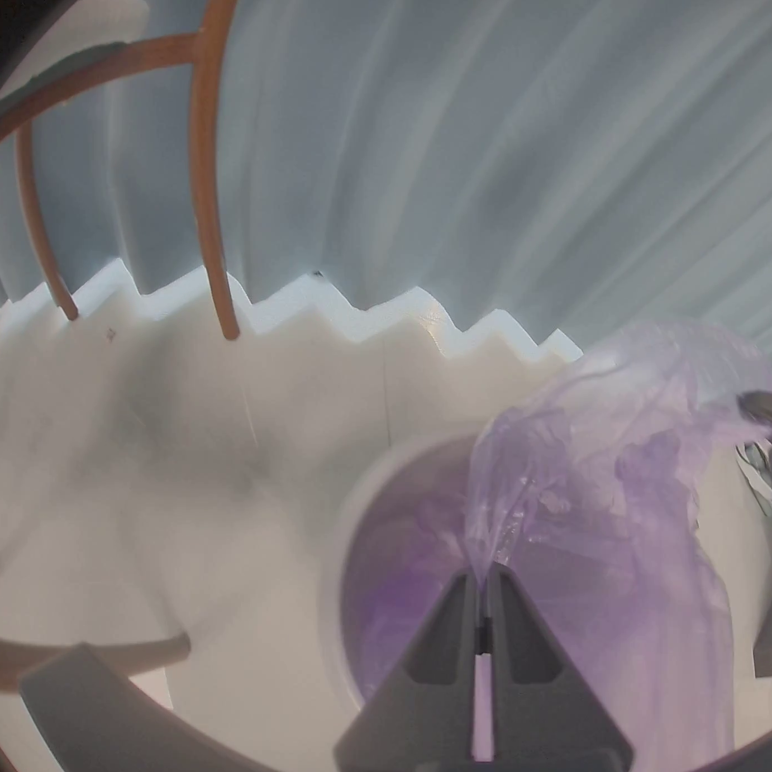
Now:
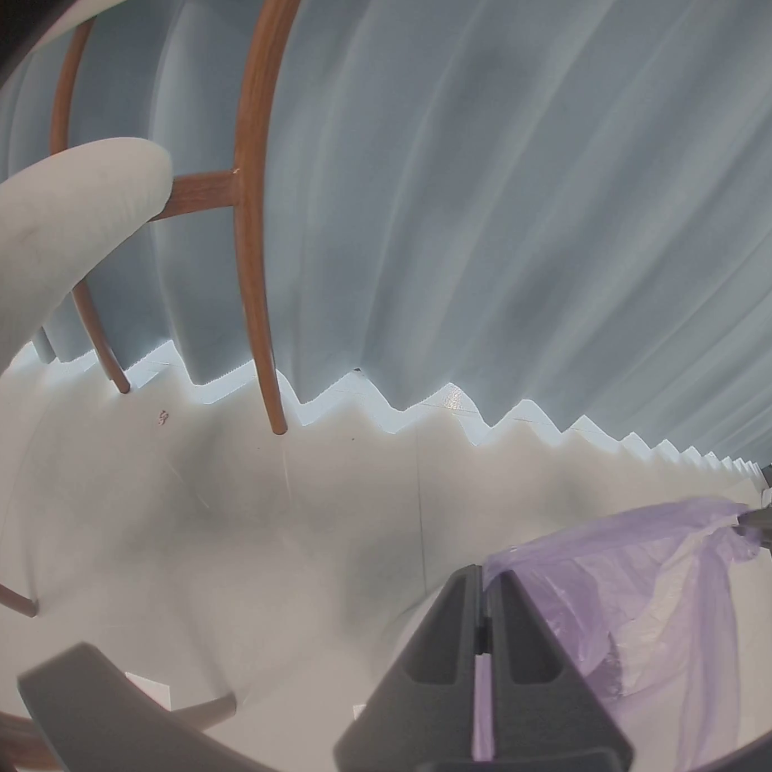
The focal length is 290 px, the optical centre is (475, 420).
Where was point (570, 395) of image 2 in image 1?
[546, 306]
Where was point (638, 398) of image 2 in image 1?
[618, 314]
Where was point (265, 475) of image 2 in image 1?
[214, 386]
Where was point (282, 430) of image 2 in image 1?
[234, 335]
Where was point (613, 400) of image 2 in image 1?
[591, 316]
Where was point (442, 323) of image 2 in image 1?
[409, 202]
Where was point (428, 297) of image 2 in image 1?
[395, 171]
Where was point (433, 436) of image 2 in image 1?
[400, 343]
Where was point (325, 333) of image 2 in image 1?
[280, 224]
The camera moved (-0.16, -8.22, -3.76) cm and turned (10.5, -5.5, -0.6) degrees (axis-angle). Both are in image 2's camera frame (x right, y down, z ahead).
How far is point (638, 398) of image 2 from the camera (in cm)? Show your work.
Match in image 1: (618, 314)
Lens distortion: too large to triangulate
Depth ≈ 70.1 cm
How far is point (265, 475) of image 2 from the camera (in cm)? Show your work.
Match in image 1: (214, 386)
Lens distortion: too large to triangulate
Depth ≈ 41.6 cm
